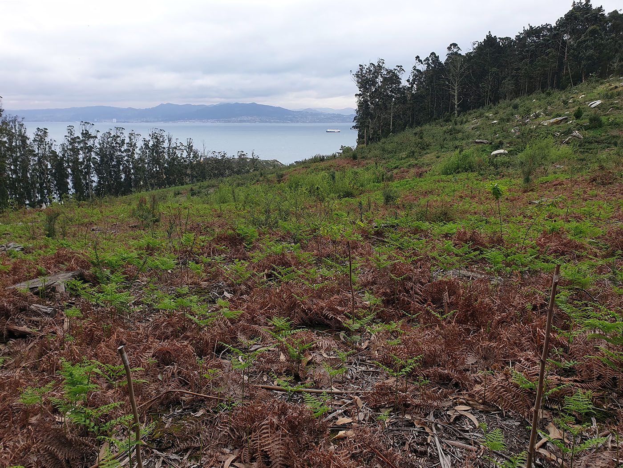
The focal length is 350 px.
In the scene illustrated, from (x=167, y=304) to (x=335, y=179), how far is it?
14.0m

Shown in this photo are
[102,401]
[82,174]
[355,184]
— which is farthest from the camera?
[82,174]

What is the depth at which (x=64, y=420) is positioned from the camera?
2.14 m

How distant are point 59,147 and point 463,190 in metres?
61.2

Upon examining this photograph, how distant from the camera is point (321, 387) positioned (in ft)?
8.97

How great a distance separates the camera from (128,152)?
59.6 m

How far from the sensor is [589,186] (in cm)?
1042

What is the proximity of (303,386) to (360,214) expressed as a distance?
654 centimetres

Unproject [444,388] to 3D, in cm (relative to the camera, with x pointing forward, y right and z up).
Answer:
(264, 102, -118)

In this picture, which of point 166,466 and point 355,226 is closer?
point 166,466

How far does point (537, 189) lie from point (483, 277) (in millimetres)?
8475

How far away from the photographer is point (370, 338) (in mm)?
3396

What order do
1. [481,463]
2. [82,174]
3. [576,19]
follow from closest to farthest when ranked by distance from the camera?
[481,463]
[576,19]
[82,174]

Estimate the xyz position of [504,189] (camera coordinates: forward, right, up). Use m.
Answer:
(8.74, 4.90, 1.12)

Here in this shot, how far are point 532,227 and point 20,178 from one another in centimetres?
5551

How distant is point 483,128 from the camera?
29.9 metres

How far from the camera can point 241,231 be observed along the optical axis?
21.9 ft

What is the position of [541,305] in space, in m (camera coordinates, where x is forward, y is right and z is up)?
(3.71, 2.47, -0.77)

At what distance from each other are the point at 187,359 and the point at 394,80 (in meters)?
54.5

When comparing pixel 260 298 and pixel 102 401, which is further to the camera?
pixel 260 298

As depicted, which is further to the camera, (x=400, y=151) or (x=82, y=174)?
(x=82, y=174)

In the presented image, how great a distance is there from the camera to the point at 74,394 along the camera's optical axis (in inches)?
84.9

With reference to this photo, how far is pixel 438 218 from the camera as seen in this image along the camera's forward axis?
8.07 m
